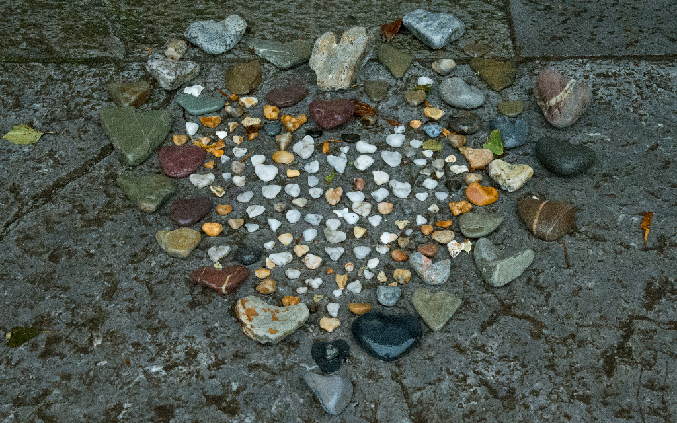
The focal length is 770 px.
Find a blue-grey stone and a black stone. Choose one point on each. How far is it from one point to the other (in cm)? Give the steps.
Blue-grey stone: pixel (433, 27), depth ≈ 123.5 cm
Black stone: pixel (387, 334), depth ≈ 90.9 cm
Difference in the image plane ≈ 44.8 cm
Depth difference = 123.5 − 90.9 = 32.6 cm
Distance = √(difference in the image plane² + depth difference²) = √(44.8² + 32.6²) = 55.4 cm
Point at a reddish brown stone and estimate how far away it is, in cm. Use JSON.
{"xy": [221, 278], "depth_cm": 95.3}
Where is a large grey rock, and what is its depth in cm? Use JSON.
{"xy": [282, 52], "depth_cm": 121.5}
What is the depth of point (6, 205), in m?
1.04
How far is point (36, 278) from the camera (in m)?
0.97
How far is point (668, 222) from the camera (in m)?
1.00
